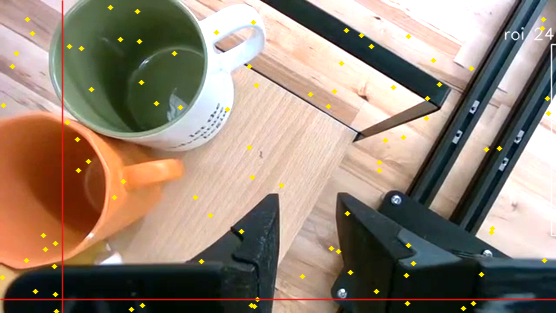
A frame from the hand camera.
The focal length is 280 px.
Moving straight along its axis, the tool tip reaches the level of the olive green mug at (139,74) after 16.3 centimetres.
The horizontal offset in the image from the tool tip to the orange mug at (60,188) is 18.6 centimetres to the left.
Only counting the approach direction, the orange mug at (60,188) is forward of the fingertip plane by 10.0 centimetres.
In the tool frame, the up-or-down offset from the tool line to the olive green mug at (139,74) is 3.7 centimetres up.
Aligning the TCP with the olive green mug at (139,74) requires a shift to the left.
